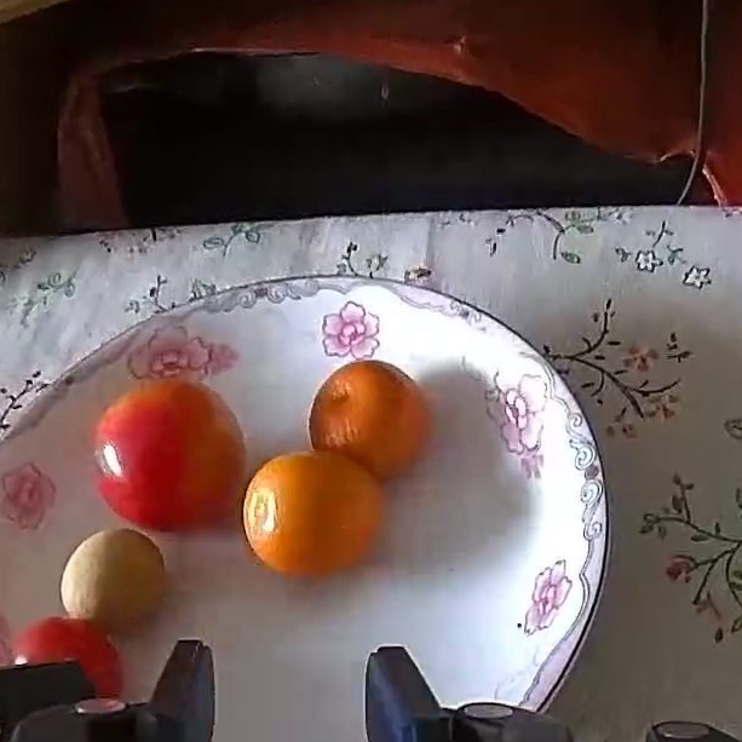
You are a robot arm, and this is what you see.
An instruction says 'move ___ from the orange at (310, 510) to reach the small tan round fruit at (115, 575)' in the camera's view. Which word would make it wrong, right or left?
a. left
b. right
b.
If I drag the orange at (310, 510) straight away from the small tan round fruit at (115, 575), which way does it move in the image, left or right?
a. right
b. left
a.
